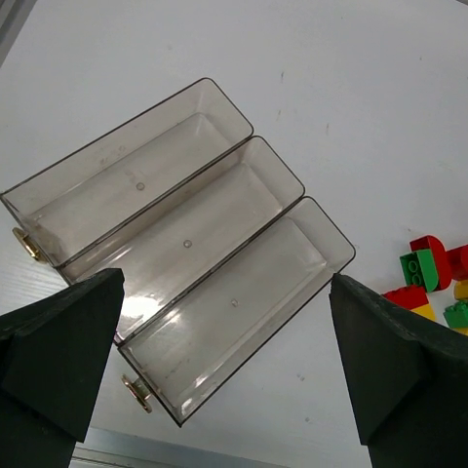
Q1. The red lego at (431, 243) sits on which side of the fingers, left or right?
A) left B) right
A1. B

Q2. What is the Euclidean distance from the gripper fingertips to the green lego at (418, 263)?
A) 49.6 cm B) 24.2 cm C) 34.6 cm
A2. C

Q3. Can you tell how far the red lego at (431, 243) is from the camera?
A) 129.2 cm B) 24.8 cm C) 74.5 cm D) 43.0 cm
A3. D

